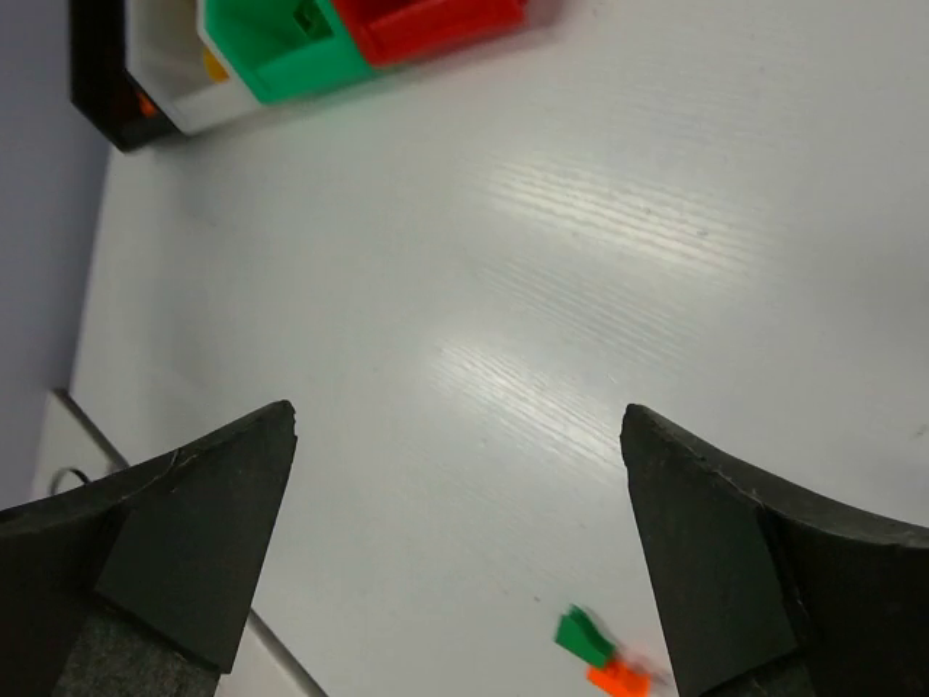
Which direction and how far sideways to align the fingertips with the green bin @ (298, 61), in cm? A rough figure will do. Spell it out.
thirteen centimetres left
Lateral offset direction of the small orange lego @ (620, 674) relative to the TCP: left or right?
right
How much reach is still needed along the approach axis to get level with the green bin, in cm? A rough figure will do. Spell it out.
thirty-four centimetres
